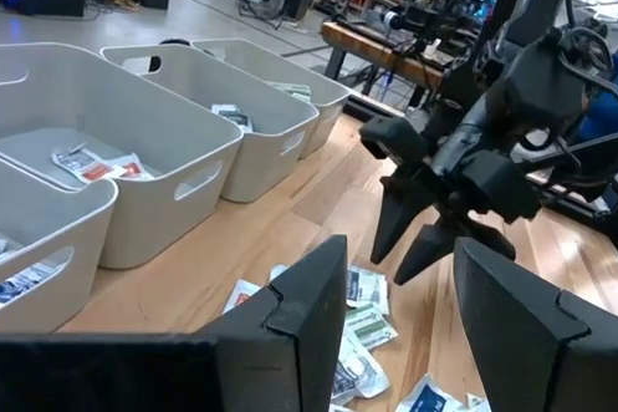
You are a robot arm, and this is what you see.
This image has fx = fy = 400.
1. What's the horizontal offset of the white packet near (367,324) from the tool tip in this view (cm)? Number only. Use signs: + is left.
1.0
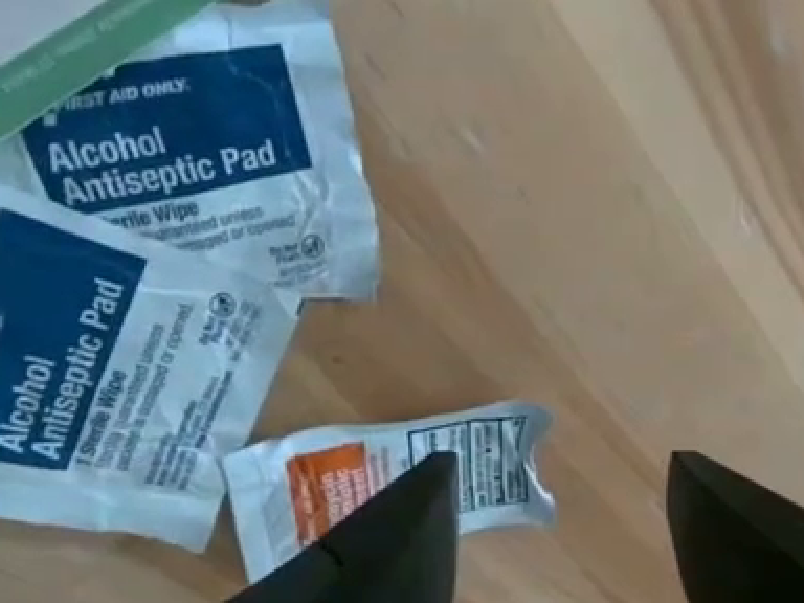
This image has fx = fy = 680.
2. What's the horizontal offset of the printed white packet near (80,346) from the tool tip in this view (cm)? Number only. Positive means left.
7.3
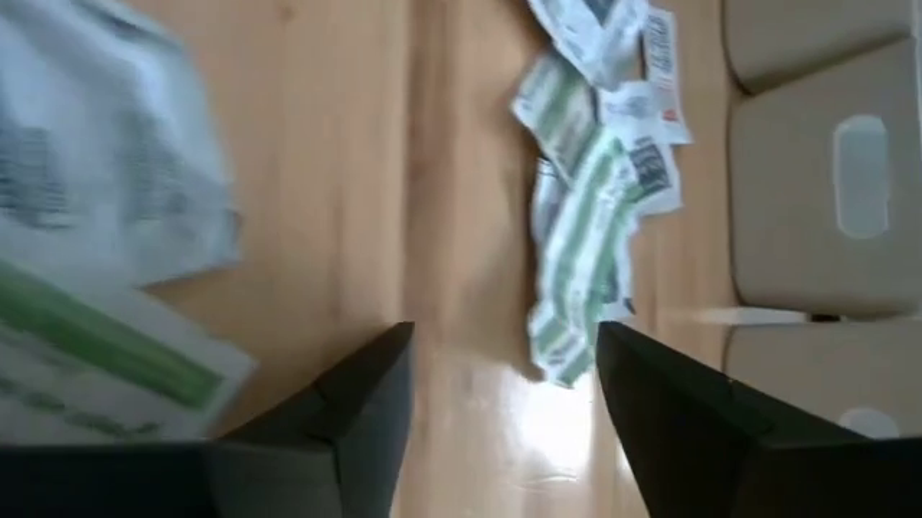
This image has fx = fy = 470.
3. What's the horizontal offset of the white packet near (660,33) from the tool tip in this view (cm)? Number only. Count left as positive.
-7.5
